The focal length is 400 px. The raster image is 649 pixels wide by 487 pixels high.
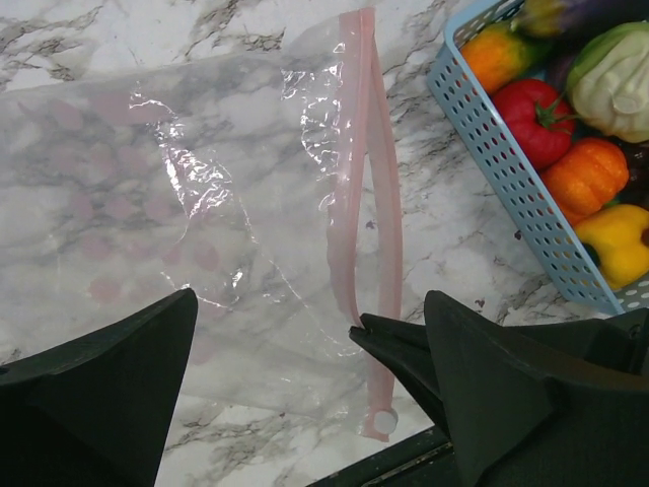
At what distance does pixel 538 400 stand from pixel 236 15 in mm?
426

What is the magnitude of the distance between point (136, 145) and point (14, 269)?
16.2cm

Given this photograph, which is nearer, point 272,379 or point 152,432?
point 152,432

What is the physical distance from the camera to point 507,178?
1.188 ft

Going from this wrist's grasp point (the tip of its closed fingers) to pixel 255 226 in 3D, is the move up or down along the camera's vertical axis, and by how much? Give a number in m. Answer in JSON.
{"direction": "up", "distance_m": 0.040}

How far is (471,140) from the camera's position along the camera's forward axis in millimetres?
382

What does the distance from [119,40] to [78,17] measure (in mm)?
43

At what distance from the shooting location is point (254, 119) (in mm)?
387

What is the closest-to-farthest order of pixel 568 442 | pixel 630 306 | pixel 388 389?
pixel 568 442
pixel 388 389
pixel 630 306

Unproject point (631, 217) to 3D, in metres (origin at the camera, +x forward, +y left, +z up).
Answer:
(0.343, -0.265, 0.027)

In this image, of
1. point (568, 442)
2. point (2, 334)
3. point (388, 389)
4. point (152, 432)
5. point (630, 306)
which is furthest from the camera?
point (2, 334)

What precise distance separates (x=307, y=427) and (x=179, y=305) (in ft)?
0.985

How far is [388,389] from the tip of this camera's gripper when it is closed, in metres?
0.129

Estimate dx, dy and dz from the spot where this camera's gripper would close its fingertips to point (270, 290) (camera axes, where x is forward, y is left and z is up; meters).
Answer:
(0.236, 0.049, -0.022)

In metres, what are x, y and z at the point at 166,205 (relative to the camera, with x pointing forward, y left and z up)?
(0.380, 0.154, 0.041)

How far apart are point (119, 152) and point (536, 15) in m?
0.380

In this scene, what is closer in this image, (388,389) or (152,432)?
(152,432)

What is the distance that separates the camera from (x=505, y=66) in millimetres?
339

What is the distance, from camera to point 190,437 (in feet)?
1.241

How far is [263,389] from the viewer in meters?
0.384

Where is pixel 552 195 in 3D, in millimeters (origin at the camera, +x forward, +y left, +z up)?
(345, -196, 46)

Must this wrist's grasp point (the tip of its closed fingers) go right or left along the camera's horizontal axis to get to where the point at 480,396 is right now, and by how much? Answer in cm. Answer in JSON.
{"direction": "right", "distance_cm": 4.4}

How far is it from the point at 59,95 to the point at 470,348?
1.423ft

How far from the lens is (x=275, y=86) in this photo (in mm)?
388

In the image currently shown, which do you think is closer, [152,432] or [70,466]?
[70,466]

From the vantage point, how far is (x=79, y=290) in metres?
0.373

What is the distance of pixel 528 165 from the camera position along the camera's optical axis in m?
0.319
